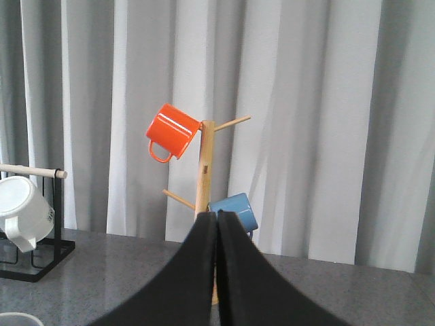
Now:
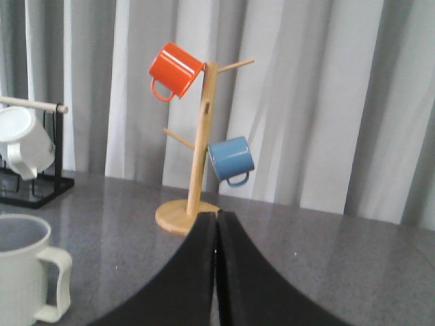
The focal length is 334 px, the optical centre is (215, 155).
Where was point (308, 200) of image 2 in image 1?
[317, 251]
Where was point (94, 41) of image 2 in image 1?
[92, 100]
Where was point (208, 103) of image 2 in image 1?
[206, 166]
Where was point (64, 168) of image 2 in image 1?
[65, 227]
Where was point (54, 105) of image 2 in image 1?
[53, 171]
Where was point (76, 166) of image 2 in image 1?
[77, 223]
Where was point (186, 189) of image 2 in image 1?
hidden
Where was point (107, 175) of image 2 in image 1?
[108, 233]
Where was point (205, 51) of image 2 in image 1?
[202, 104]
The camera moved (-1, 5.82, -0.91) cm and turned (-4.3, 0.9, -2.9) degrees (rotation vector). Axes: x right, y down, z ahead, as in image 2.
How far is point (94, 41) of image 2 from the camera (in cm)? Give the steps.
Match in image 1: (92, 100)
Lens distortion: small
Corrected for the turn = (92, 100) rotated by (4.3, -0.9, 2.9) degrees = (88, 67)
Disparity in y = 67 − 41 = 26 px
Pixels from centre = 67 − 155 = -88 px
Depth = (focal length × move down − pixels from centre × move ahead) / disparity = (334 × 5.82 − (-88) × (-0.91)) / 26 = (1943.88 − 80.08) / 26 = 1863.8 / 26 = 71.7 cm
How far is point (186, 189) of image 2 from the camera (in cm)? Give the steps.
Match in image 1: hidden, so can't triangulate
Depth by eye ≈ 77.2 cm
